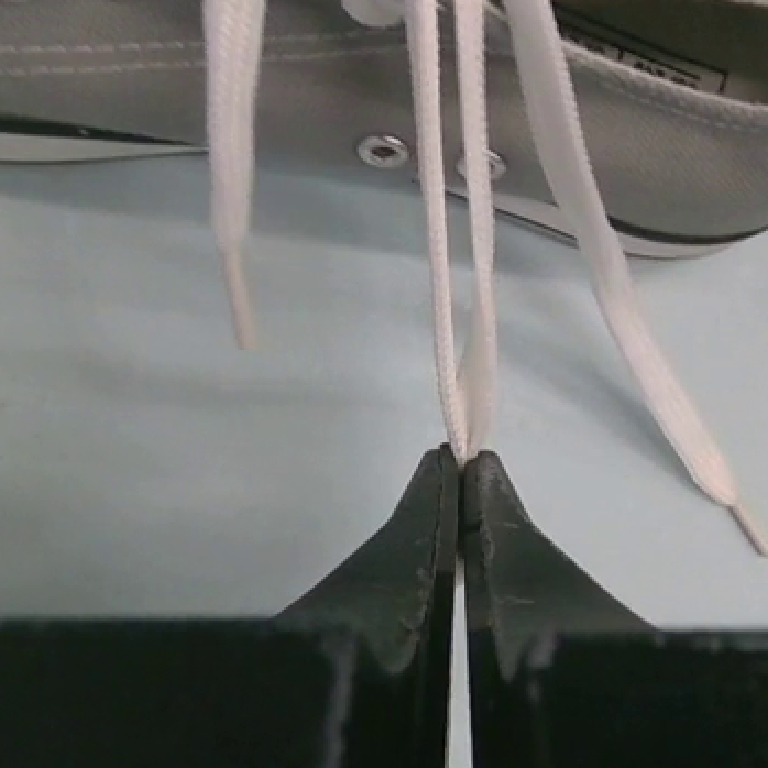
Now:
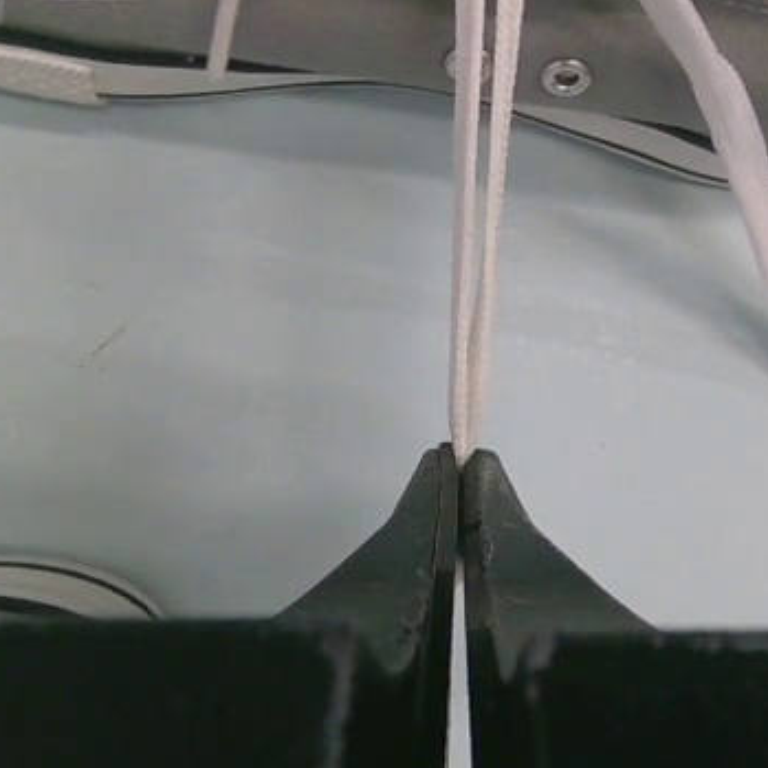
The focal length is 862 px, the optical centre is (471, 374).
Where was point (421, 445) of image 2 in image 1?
[327, 517]
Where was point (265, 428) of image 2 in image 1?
[162, 504]
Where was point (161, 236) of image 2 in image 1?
[47, 305]
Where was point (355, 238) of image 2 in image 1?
[257, 307]
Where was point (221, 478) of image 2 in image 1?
[115, 558]
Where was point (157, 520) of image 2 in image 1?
[45, 605]
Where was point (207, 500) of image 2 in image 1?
[100, 582]
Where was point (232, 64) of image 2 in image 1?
[128, 138]
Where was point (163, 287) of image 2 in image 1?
[50, 359]
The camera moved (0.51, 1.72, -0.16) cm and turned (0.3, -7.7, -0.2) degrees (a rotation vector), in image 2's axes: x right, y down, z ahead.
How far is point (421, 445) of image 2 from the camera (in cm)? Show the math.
In image 1: (327, 517)
Lens distortion: small
Corrected for the turn = (327, 517) rotated by (-0.3, 7.7, 0.2) degrees = (444, 519)
Disparity in y = 519 - 445 = 74 px
Pixels from centre = 519 - 374 = 145 px
Depth = (focal length * move down - pixels from centre * move ahead) / disparity = (862 * 1.72 - 145 * (-0.16)) / 74 = (1482.64 - (-23.2)) / 74 = 1505.84 / 74 = 20.3 cm
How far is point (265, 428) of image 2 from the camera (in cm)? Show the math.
In image 1: (162, 504)
Lens distortion: small
Corrected for the turn = (162, 504) rotated by (-0.3, 7.7, 0.2) degrees = (287, 503)
Disparity in y = 503 - 428 = 75 px
Pixels from centre = 503 - 374 = 129 px
Depth = (focal length * move down - pixels from centre * move ahead) / disparity = (862 * 1.72 - 129 * (-0.16)) / 75 = (1482.64 - (-20.64)) / 75 = 1503.28 / 75 = 20.0 cm
